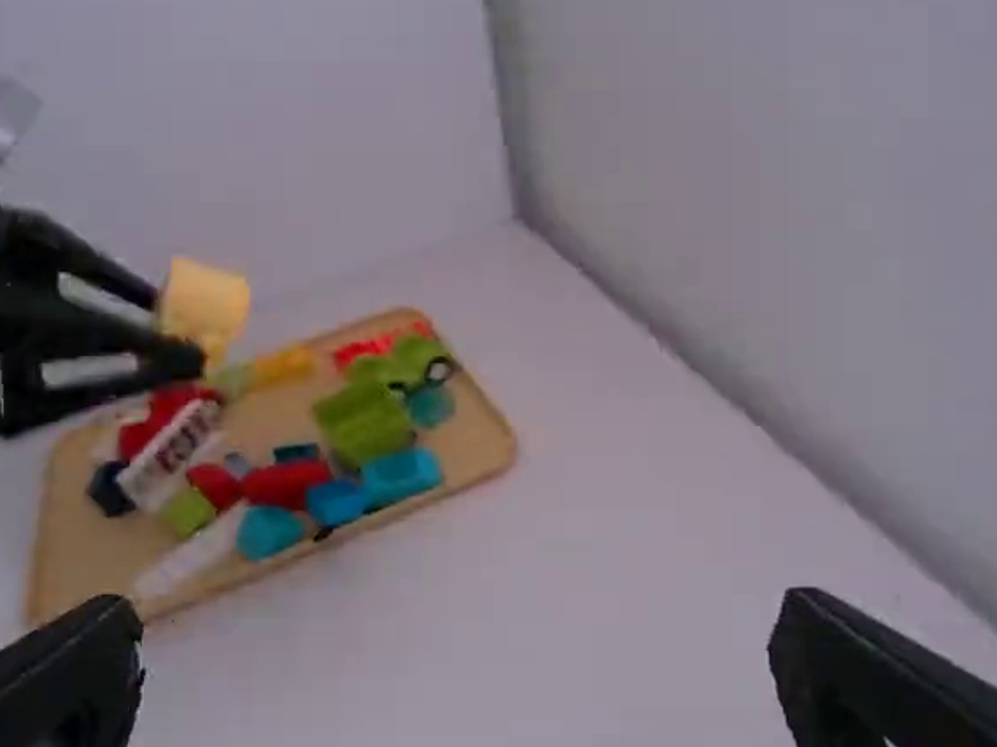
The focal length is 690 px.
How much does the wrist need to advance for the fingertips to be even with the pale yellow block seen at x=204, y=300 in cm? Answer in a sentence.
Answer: Along the gripper's pointing direction, the pale yellow block seen at x=204, y=300 lies ahead of the fingertips by 19.4cm.
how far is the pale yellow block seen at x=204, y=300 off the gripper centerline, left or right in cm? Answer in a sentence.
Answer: Lining my fingers up with the pale yellow block seen at x=204, y=300 takes a sideways move of 10.3cm to the left.
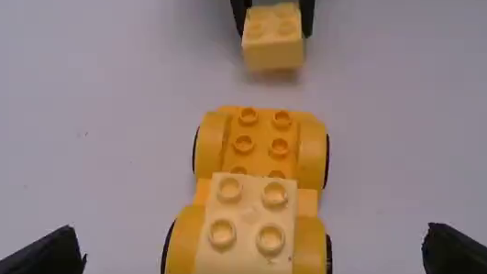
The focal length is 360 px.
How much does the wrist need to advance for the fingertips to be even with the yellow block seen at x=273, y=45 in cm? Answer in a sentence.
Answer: Along the gripper's pointing direction, the yellow block seen at x=273, y=45 lies ahead of the fingertips by 11.9cm.
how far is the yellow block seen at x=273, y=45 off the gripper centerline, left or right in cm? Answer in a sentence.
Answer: Lining my fingers up with the yellow block seen at x=273, y=45 takes a sideways move of 1.1cm to the right.
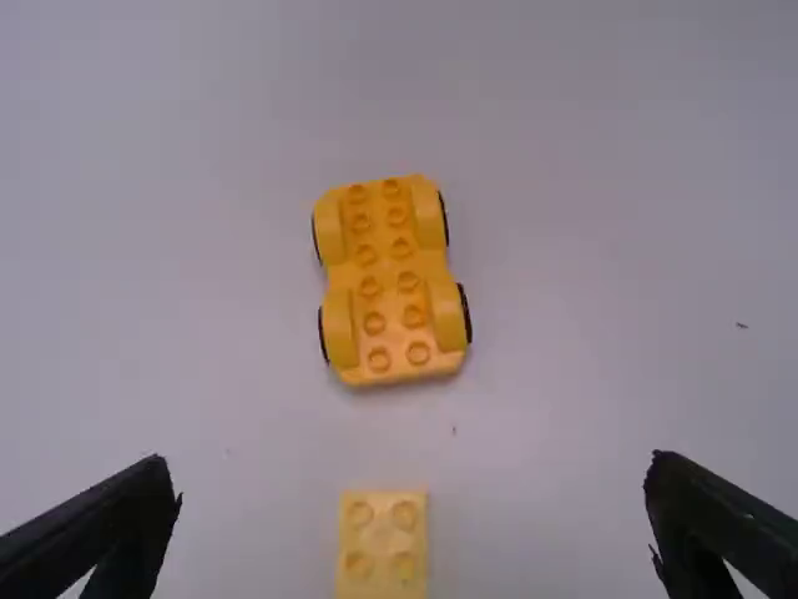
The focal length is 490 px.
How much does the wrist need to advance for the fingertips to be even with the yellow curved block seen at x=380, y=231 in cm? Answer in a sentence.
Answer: Along the gripper's pointing direction, the yellow curved block seen at x=380, y=231 lies ahead of the fingertips by 14.0cm.
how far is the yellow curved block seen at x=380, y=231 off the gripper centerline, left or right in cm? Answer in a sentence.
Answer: Lining my fingers up with the yellow curved block seen at x=380, y=231 takes a sideways move of 1.3cm to the left.
